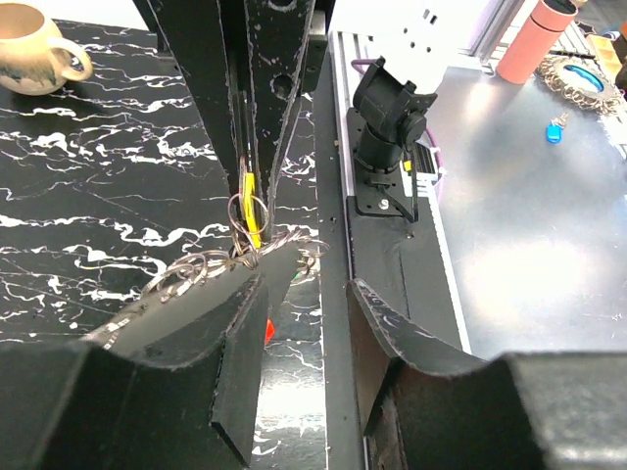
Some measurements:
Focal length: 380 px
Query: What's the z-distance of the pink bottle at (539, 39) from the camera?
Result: Estimated at 0.648 metres.
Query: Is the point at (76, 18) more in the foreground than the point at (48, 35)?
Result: No
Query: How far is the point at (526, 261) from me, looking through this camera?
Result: 0.515 metres, roughly.
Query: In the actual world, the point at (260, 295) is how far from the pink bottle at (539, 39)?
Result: About 0.750 metres apart.
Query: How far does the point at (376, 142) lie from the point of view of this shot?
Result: Its depth is about 0.502 metres.
